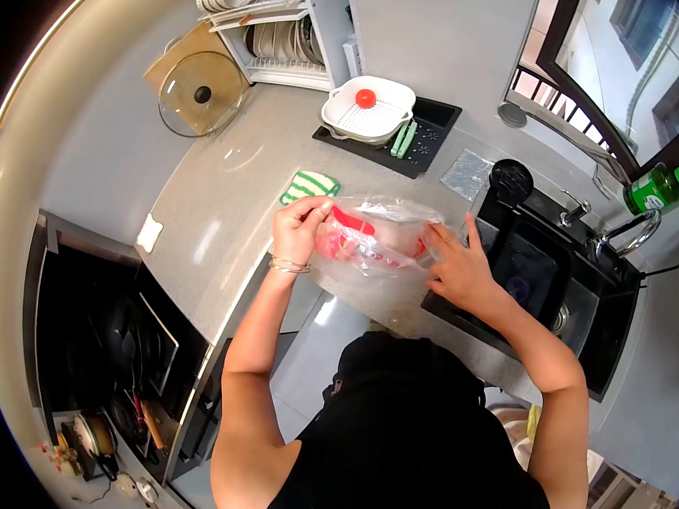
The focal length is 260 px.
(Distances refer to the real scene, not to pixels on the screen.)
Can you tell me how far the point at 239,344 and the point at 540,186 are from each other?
2.609 feet

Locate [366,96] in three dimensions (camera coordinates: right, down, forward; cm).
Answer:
(6.9, -46.1, 65.9)

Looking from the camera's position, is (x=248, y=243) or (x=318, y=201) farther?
(x=248, y=243)

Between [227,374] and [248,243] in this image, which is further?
[248,243]

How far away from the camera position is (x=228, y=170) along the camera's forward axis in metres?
0.771

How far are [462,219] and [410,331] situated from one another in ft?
0.976

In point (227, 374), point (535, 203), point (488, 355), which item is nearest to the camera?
point (227, 374)

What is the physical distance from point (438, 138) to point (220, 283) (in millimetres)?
742

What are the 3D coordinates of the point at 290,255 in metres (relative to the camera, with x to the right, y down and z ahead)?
(-0.065, 0.001, 0.343)

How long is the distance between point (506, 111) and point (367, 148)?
39.8 cm

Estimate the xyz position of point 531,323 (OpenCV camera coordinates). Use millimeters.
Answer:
(255, 94, 274)

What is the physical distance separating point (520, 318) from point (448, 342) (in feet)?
0.932

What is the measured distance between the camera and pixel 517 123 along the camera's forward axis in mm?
494

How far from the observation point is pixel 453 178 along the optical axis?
61.5 cm

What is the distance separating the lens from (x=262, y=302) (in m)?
0.349

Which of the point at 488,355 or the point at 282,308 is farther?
the point at 488,355

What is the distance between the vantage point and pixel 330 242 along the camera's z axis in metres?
0.420

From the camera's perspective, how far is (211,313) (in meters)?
0.670

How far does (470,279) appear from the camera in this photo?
1.087 ft

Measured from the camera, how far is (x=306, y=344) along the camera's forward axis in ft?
4.649

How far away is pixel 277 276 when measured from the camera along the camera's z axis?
351 mm

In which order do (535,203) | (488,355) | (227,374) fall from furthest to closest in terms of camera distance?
(535,203) > (488,355) > (227,374)

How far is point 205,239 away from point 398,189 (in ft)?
1.913
